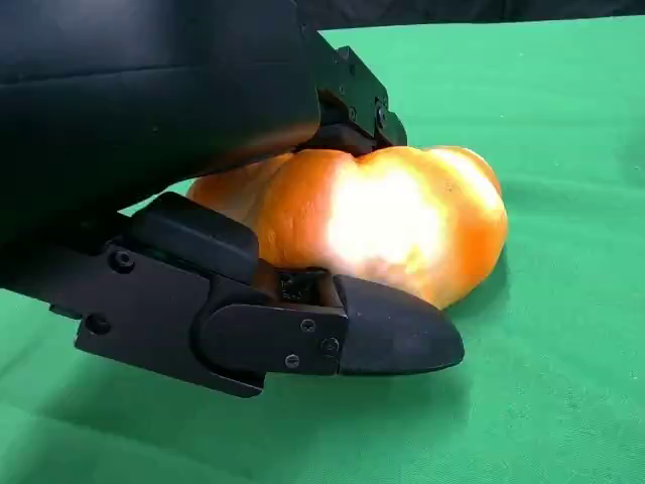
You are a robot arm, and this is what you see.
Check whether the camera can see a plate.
No.
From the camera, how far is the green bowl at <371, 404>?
I can't spot any green bowl.
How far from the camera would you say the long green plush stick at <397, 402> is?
There isn't a long green plush stick in this view.
